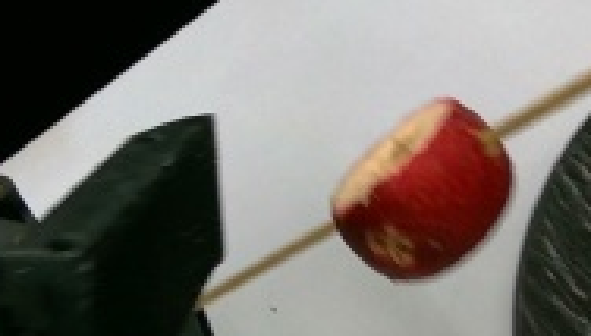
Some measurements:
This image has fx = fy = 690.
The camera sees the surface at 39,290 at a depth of 70 mm.
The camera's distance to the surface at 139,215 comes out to 78 mm.
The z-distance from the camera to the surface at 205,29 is 468 mm.
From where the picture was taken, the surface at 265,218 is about 306 mm away.
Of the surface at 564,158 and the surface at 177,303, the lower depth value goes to the surface at 177,303.
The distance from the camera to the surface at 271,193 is 313 mm.
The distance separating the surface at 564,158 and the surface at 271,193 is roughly 145 mm.
